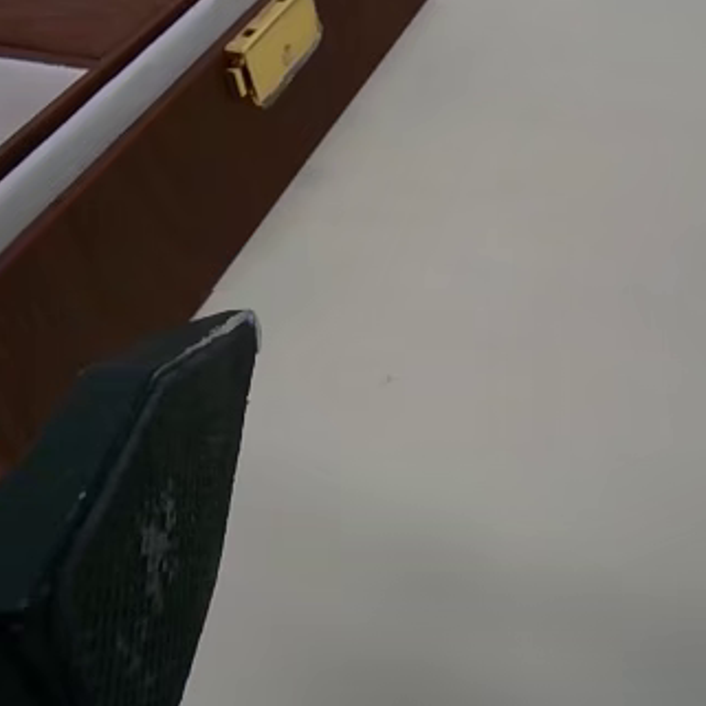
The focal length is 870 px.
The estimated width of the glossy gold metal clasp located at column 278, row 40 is 1.8 centimetres.
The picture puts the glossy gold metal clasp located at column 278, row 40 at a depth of 21.3 centimetres.
